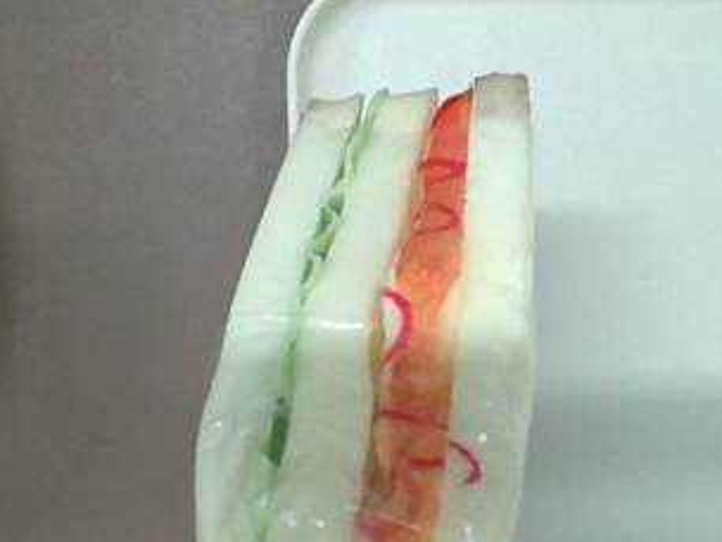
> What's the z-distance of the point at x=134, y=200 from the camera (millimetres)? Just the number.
321
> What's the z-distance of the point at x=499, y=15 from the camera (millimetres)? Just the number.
308
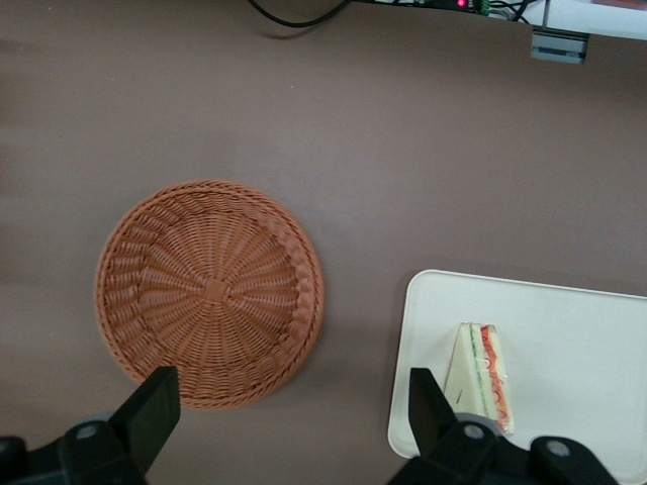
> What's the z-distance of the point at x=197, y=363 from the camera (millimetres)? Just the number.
533
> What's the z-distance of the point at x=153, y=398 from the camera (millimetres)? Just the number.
125
